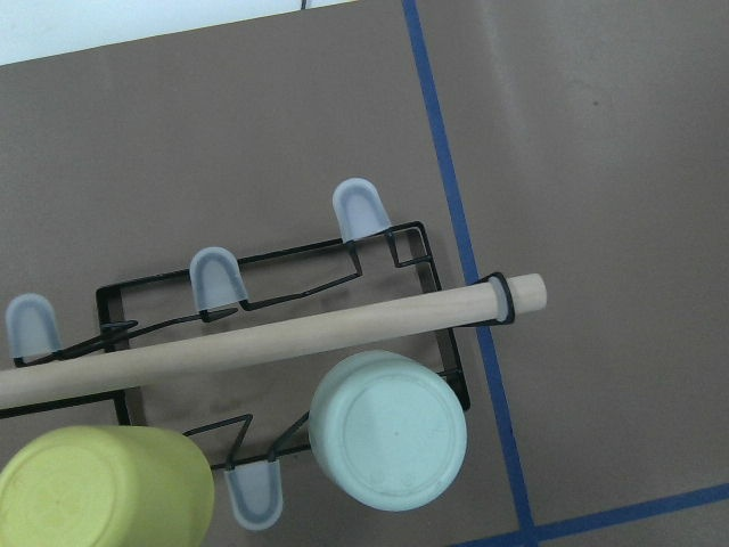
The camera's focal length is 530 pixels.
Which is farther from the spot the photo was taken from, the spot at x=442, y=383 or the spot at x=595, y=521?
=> The spot at x=595, y=521.
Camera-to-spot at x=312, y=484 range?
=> 35.5 cm.
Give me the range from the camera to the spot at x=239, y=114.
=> 38.7 cm.
